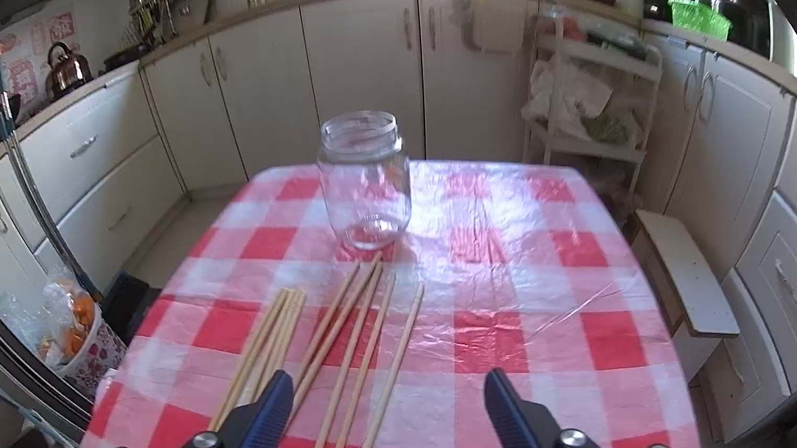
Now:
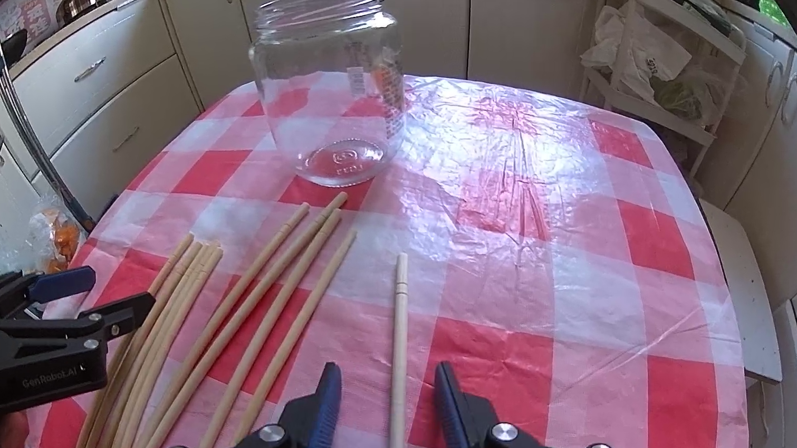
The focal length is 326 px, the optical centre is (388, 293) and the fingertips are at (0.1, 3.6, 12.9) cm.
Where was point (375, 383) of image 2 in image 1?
[429, 348]
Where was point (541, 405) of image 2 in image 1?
[520, 344]
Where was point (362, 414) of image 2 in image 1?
[426, 364]
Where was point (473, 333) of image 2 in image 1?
[475, 316]
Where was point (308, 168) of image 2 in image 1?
[350, 238]
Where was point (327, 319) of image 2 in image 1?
[392, 321]
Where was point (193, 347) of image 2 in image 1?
[308, 350]
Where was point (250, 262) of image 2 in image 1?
[331, 298]
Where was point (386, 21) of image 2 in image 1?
[400, 143]
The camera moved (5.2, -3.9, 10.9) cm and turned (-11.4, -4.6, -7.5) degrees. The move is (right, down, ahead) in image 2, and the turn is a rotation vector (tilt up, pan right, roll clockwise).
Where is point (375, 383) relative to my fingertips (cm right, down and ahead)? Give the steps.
Match in image 1: (429, 348)
Lens distortion: small
Corrected for the turn = (429, 348) rotated by (11.4, 4.6, 7.5) degrees = (452, 290)
Shift in y = 290 - 383 = -93 px
Pixels from centre = 290 - 293 = -3 px
Depth = (focal length * move down - pixels from centre * move ahead) / shift = (326 * (-3.9) - (-3) * 10.9) / (-93) = (-1271.4 - (-32.7)) / (-93) = -1238.7 / (-93) = 13.3 cm
Right of the camera = (x - centre x) * depth / focal length = (375 - 388) * 13.3 / 326 = -0.5 cm
Down from the camera = (y - centre y) * depth / focal length = (383 - 293) * 13.3 / 326 = 3.7 cm
Offset = (right, down, depth) - fingertips = (-0.5, 3.7, 13.3) - (0.1, 3.6, 12.9) = (-0.6, 0.1, 0.4) cm
Between the fingers? yes
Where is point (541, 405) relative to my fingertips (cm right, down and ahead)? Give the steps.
Match in image 1: (520, 344)
Lens distortion: significant, but it mostly cancels in the depth
Corrected for the turn = (520, 344) rotated by (11.4, 4.6, 7.5) degrees = (545, 298)
Shift in y = 298 - 405 = -107 px
Pixels from centre = 298 - 293 = 5 px
Depth = (focal length * move down - pixels from centre * move ahead) / shift = (326 * (-3.9) - 5 * 10.9) / (-107) = (-1271.4 - 54.5) / (-107) = -1325.9 / (-107) = 12.4 cm
Right of the camera ≈ 6.7 cm
Down from the camera ≈ 4.8 cm
Offset = (right, down, depth) - fingertips = (6.7, 4.8, 12.4) - (0.1, 3.6, 12.9) = (6.6, 1.2, -0.5) cm
Between the fingers? no
